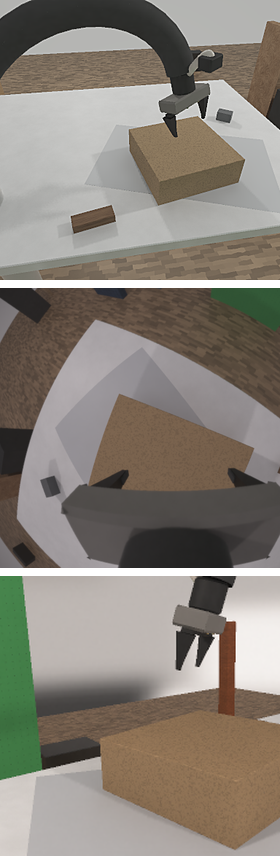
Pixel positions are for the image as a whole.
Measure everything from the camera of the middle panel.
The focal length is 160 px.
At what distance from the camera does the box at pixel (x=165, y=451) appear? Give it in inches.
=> approx. 8.8 in
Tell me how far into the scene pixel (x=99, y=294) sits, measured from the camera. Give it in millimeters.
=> approx. 1565 mm
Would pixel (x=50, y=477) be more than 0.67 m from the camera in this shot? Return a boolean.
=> false
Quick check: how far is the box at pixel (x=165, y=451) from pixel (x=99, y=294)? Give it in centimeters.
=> approx. 226.2 cm
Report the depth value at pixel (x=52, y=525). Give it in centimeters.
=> approx. 40.2 cm
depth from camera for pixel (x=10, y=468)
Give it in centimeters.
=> approx. 97.1 cm
